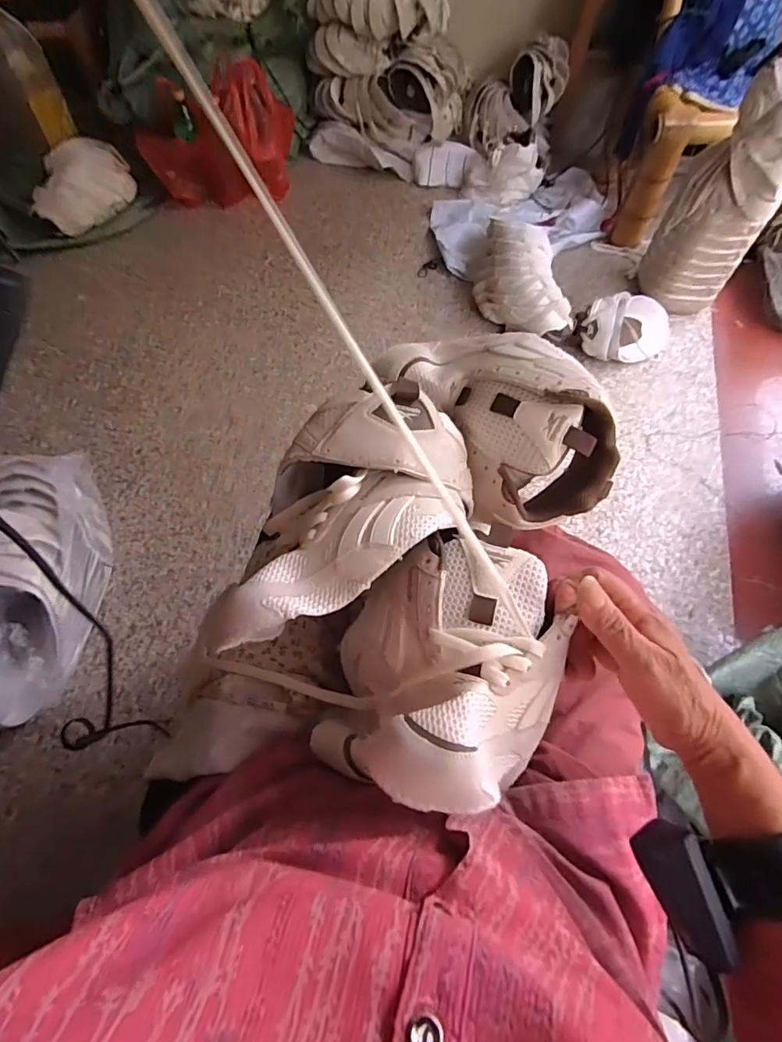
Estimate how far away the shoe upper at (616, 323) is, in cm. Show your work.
Opposite edges: (575, 327), (670, 327)
Actual size ≈ 21.9 cm
Size in pixels = 670 − 575 = 95 px
Focal length ≈ 510 px
Depth = focal length × actual size / size in pixels = 510 × 21.9 / 95 = 117.6 cm
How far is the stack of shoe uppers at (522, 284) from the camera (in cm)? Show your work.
Opposite edges: (524, 222), (524, 332)
Actual size ≈ 26.6 cm
Size in pixels = 332 − 222 = 110 px
Depth = focal length × actual size / size in pixels = 510 × 26.6 / 110 = 123.3 cm
